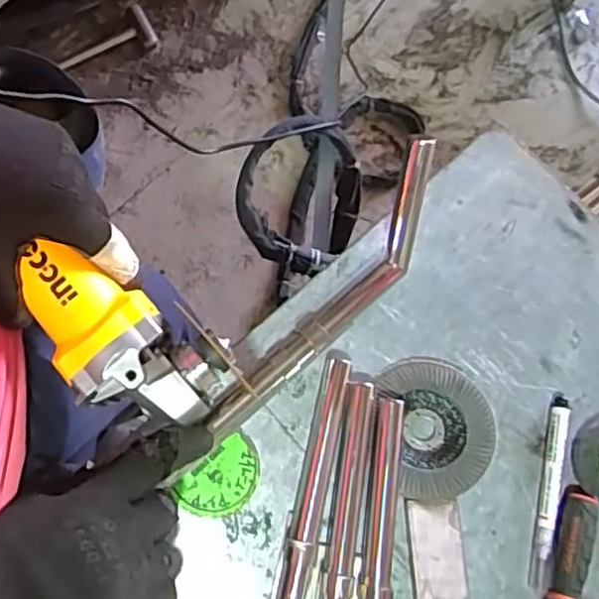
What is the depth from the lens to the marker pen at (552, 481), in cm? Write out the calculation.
Opposite edges: (562, 395), (537, 592)
Real size parallel to the image plane ≈ 13.8 cm
Size in the image = √((562 − 537)² + (592 − 395)²) = 199 px
Focal length ≈ 680 px
Distance from the camera = focal length × real size ÷ size in the image = 680 × 13.8 ÷ 199 = 47.2 cm
